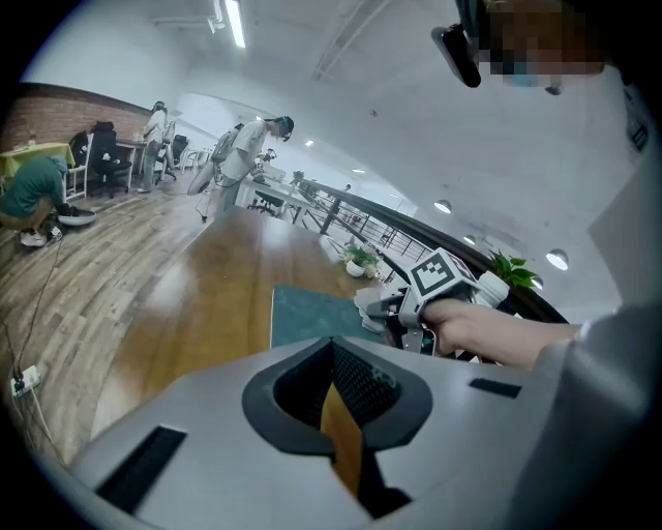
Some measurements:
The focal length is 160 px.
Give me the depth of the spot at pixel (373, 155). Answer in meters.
Approximately 3.598 m
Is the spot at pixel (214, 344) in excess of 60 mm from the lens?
Yes
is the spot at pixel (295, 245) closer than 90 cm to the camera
Yes
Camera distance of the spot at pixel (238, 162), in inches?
Approximately 46.8 in
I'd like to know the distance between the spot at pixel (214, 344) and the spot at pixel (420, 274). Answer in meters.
Approximately 0.287 m
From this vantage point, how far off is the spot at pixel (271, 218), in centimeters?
Approximately 66.1 cm
